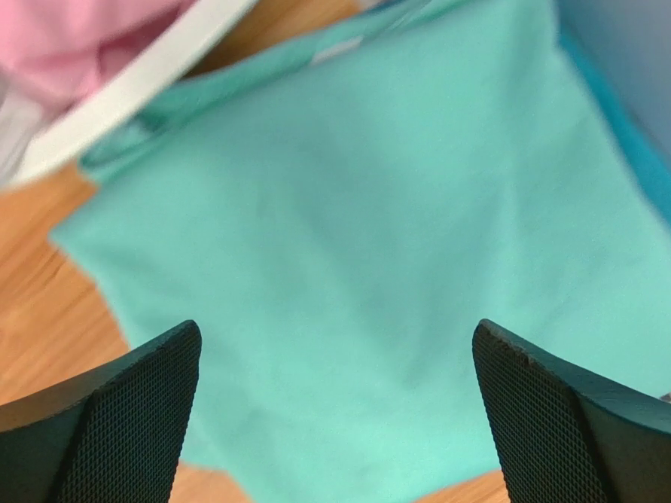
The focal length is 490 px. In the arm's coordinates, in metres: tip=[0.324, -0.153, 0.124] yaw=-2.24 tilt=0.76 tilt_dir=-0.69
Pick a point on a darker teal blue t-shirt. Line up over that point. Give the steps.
Darker teal blue t-shirt: pixel (658, 187)
Spot straight below the gripper: (338, 294)
Offset right in the picture ≈ 0.158 m
Offset up in the picture ≈ 0.047 m
Picture right, in the arm's axes = (cos(yaw), sin(yaw)) = (cos(-2.24), sin(-2.24)) = (-0.620, -0.784)
Picture up, in the arm's axes = (-sin(yaw), cos(yaw)) = (0.784, -0.620)
Move = offset right × picture right + offset up × picture up = 0.158 × (-0.620, -0.784) + 0.047 × (0.784, -0.620) = (-0.061, -0.153) m
Goal = tip + move = (0.324, -0.153) + (-0.061, -0.153) = (0.263, -0.306) m
Length of the move = √((-0.061)² + (-0.153)²) = 0.165 m
Lined up to begin with (within 0.02 m)? 0.165 ≥ 0.02, so no
